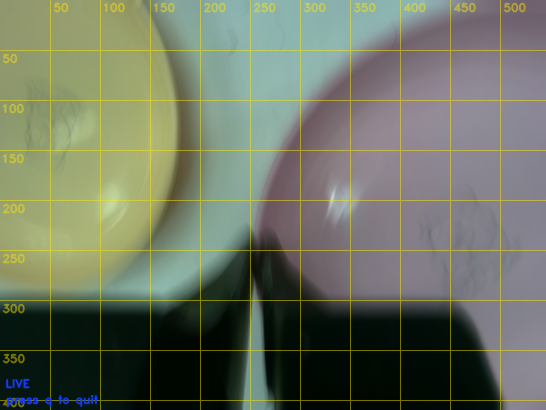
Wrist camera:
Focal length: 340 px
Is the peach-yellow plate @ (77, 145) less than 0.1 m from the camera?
No.
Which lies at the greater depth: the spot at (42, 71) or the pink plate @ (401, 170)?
The spot at (42, 71).
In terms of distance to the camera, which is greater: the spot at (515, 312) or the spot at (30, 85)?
The spot at (30, 85).
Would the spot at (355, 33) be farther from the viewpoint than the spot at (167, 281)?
No.
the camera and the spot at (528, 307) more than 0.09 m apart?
Yes.
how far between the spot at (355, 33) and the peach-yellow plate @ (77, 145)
Approx. 0.176 m.
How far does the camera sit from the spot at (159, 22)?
Approx. 0.189 m.
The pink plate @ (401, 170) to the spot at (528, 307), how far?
Approx. 0.094 m.
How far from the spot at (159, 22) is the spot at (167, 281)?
Approx. 0.154 m.
